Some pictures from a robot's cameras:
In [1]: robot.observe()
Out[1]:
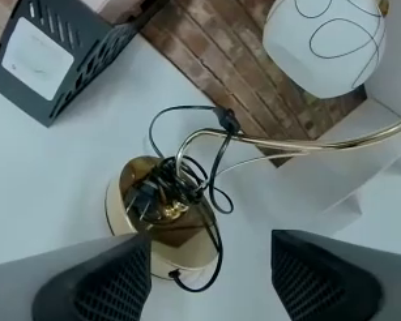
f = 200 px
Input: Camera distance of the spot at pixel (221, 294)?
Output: 276 mm, roughly.
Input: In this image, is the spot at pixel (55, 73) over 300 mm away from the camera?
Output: no
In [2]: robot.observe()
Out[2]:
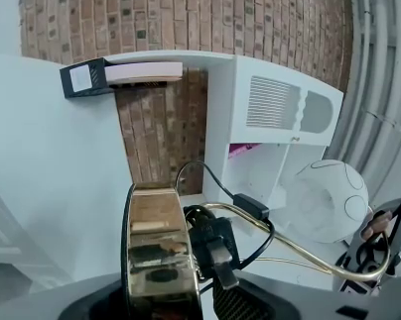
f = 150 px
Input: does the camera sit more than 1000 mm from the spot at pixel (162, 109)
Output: no
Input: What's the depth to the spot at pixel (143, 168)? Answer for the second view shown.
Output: Its depth is about 868 mm.
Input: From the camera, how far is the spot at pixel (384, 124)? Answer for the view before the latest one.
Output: The camera is 461 mm from the spot at pixel (384, 124).
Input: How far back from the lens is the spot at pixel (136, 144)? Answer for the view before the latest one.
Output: 286 mm.
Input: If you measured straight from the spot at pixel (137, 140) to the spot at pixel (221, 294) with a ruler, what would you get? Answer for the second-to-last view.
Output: Roughly 266 mm in a straight line.
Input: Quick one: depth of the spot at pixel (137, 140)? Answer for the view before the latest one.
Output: Roughly 292 mm.
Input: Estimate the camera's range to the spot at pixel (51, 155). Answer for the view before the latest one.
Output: Close to 183 mm.
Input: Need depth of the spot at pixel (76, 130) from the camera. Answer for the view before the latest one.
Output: That's 217 mm.
